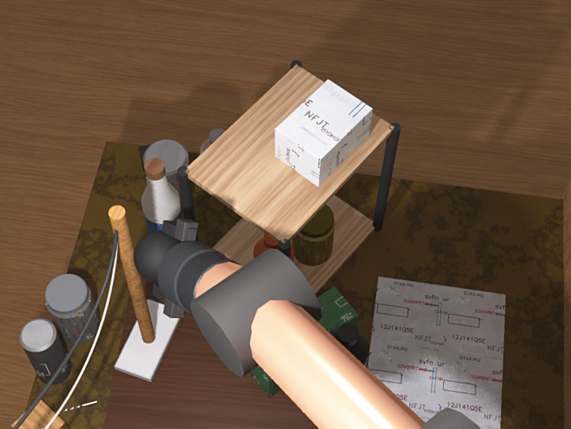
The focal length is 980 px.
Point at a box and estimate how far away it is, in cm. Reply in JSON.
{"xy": [322, 132], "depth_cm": 133.8}
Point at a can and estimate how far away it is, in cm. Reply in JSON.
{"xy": [44, 349], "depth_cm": 140.7}
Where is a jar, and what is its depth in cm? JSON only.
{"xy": [315, 239], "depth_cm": 154.3}
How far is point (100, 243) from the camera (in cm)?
164.9
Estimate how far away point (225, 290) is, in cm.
100.3
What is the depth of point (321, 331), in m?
0.963
